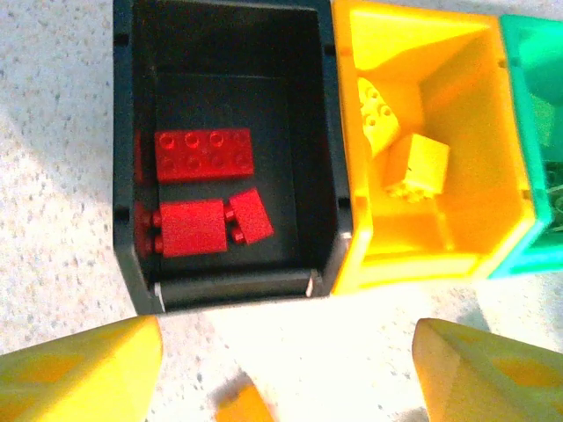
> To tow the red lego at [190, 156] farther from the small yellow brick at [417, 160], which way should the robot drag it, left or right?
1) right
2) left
2) left
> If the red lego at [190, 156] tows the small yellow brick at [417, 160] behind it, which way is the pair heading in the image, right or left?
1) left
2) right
1) left
